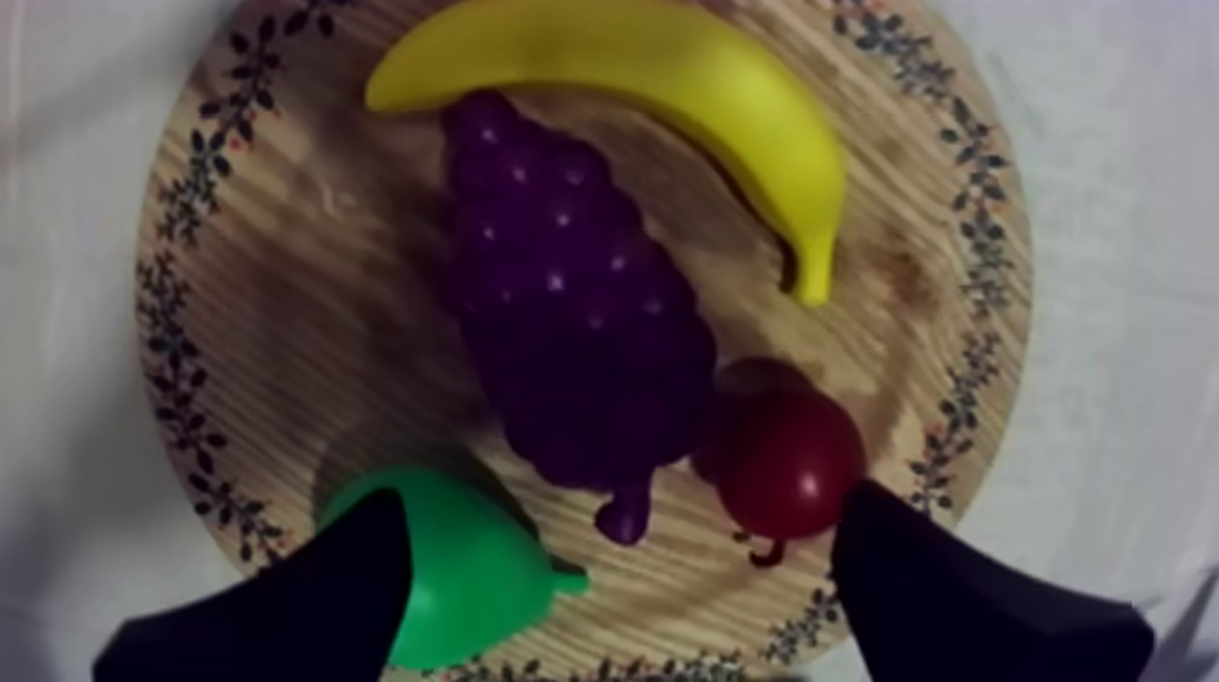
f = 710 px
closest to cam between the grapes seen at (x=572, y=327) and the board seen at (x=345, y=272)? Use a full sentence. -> Of the grapes seen at (x=572, y=327) and the board seen at (x=345, y=272), nearest the camera position is the grapes.
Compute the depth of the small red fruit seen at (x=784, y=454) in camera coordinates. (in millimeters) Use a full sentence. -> Relative to the camera, the small red fruit seen at (x=784, y=454) sits at a depth of 205 millimeters.
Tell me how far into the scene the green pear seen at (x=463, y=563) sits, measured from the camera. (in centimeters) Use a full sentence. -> Seen from the camera, the green pear seen at (x=463, y=563) lies at a depth of 19.1 centimeters.
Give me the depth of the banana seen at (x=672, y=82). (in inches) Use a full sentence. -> The z-distance from the camera to the banana seen at (x=672, y=82) is 7.1 inches.
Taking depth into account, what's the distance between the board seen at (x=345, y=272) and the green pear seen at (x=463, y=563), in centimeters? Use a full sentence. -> The straight-line distance between the board seen at (x=345, y=272) and the green pear seen at (x=463, y=563) is 10.1 centimeters.
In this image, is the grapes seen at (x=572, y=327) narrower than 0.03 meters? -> no
